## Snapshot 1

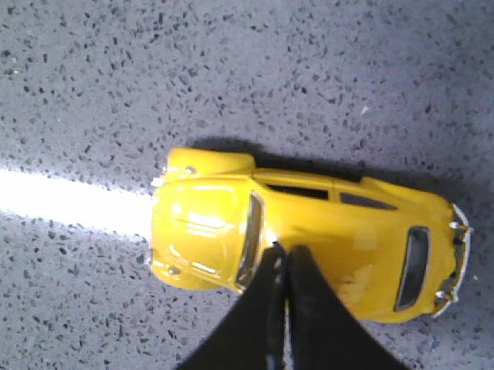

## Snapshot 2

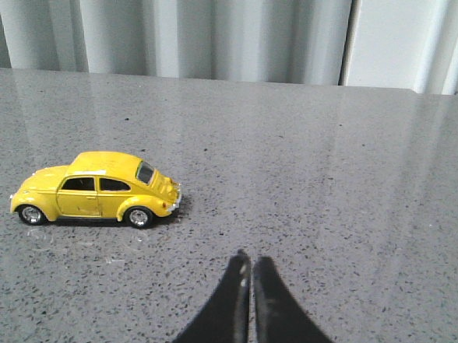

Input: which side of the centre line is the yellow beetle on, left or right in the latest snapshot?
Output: Left
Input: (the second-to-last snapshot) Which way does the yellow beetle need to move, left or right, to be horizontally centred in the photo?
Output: Left
